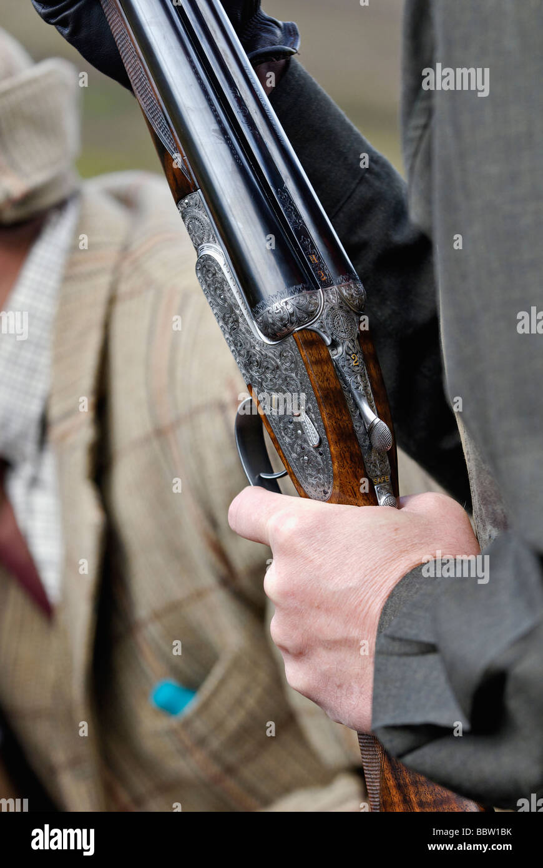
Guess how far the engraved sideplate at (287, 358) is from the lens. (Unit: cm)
roughly 49.3 centimetres
